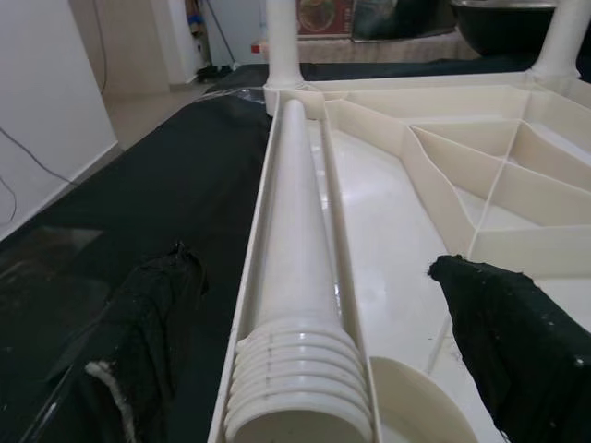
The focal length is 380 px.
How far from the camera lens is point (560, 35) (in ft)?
1.33

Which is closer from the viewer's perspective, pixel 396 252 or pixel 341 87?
pixel 396 252

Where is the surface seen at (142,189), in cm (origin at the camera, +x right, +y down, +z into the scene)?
(-13.1, -2.6, 31.0)

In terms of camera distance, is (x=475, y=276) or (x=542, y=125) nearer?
(x=475, y=276)

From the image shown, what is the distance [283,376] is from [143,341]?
48mm

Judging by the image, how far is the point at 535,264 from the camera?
0.652 feet

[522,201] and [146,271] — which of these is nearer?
[146,271]

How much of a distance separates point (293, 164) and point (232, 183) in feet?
0.25

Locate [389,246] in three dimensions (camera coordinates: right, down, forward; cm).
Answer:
(5.2, 1.5, 22.8)

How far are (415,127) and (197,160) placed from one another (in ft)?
0.64

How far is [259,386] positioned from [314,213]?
114 mm

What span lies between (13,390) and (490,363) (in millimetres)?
190

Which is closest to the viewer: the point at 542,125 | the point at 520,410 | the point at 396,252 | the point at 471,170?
the point at 520,410

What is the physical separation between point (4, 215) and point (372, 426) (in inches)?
61.33

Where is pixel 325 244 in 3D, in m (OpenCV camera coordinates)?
(0.012, 0.011, 0.186)

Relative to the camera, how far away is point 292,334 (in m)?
0.12

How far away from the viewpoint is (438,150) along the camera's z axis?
0.29 meters

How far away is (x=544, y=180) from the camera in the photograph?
9.26 inches

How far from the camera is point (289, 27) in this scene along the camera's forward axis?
1.321ft

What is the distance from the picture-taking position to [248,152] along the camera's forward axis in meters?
0.36

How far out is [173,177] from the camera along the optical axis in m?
0.33

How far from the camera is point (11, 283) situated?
221 mm

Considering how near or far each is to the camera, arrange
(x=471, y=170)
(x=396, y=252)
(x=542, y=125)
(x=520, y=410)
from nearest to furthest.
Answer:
1. (x=520, y=410)
2. (x=396, y=252)
3. (x=471, y=170)
4. (x=542, y=125)
